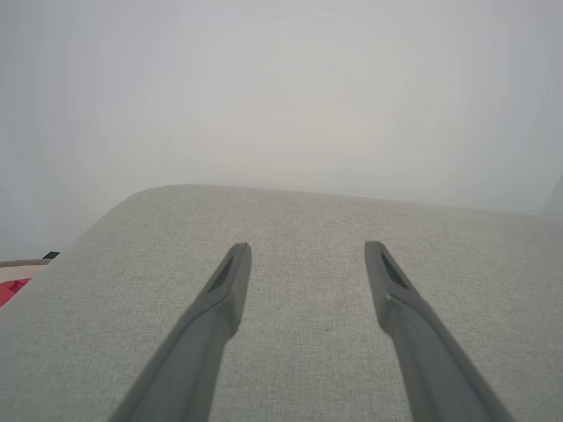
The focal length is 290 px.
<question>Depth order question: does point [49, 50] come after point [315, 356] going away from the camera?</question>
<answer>yes</answer>
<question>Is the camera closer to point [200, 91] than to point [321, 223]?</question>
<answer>no</answer>
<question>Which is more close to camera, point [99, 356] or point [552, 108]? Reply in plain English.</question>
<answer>Looking at point [99, 356] and point [552, 108], what sits nearer the lens is point [99, 356].</answer>
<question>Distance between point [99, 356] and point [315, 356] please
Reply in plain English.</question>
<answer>The actual distance between point [99, 356] and point [315, 356] is close to 16.8 centimeters.</answer>
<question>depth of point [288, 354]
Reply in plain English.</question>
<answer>From where the picture was taken, point [288, 354] is about 23.8 centimeters away.</answer>
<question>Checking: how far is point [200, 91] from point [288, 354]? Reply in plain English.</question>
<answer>In the real scene, point [200, 91] and point [288, 354] are separated by 57.4 centimeters, point to point.</answer>
